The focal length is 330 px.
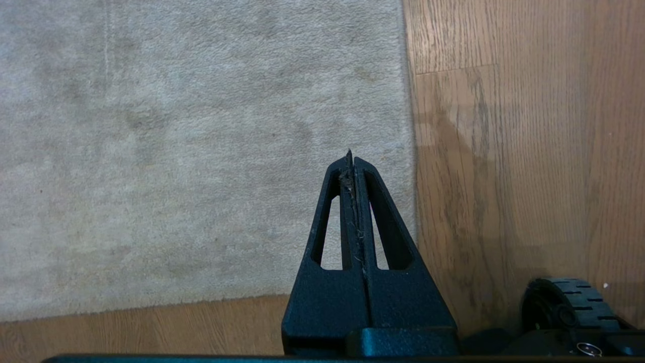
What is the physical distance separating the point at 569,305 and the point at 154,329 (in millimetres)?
688

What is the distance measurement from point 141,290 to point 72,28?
458 millimetres

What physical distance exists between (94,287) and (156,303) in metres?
0.121

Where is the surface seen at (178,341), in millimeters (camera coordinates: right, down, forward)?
(-271, 291, 610)

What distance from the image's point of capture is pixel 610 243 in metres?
0.542

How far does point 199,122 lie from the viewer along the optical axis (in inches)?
21.13

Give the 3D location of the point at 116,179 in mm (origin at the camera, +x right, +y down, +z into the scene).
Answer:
(-357, -13, 561)

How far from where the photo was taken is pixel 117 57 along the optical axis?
0.526 metres

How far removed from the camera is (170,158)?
549 millimetres

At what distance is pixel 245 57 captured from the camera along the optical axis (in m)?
0.516

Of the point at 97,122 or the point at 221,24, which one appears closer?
the point at 221,24

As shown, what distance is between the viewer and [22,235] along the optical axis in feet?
1.938

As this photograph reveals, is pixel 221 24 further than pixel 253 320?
No

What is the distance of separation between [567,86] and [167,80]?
0.639m

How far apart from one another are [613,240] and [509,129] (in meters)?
0.262

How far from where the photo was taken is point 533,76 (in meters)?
0.506

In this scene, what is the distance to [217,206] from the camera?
55.9 centimetres

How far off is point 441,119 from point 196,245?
46.8cm

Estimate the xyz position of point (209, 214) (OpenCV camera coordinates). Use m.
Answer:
(-0.194, 0.048, 0.562)

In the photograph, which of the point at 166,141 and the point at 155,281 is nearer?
the point at 166,141

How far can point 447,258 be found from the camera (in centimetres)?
56.3
